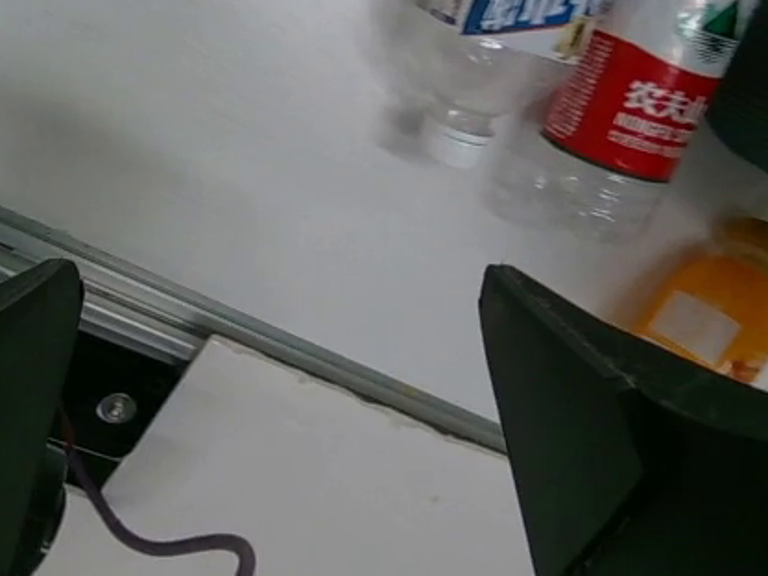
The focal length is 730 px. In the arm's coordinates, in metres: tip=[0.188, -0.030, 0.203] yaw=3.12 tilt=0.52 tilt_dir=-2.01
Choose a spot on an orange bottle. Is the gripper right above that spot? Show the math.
Orange bottle: at (719, 314)
Where the gripper would land: (195, 64)
Offset right in the picture ~ 0.262 m
Offset up in the picture ~ -0.136 m
Picture right, in the arm's axes = (cos(yaw), sin(yaw)) = (cos(3.12), sin(3.12)) = (-1.000, 0.022)
Picture up, in the arm's axes = (-sin(yaw), cos(yaw)) = (-0.022, -1.000)
Move = offset right * picture right + offset up * picture up = 0.262 * (-1.000, 0.022) + (-0.136) * (-0.022, -1.000) = (-0.259, 0.142) m
Goal = tip + move = (0.188, -0.030) + (-0.259, 0.142) = (-0.071, 0.112) m
Distance to move = sqrt((-0.259)**2 + 0.142**2) = 0.295 m
Lined up (within 0.02 m)? 0.295 >= 0.02, so no
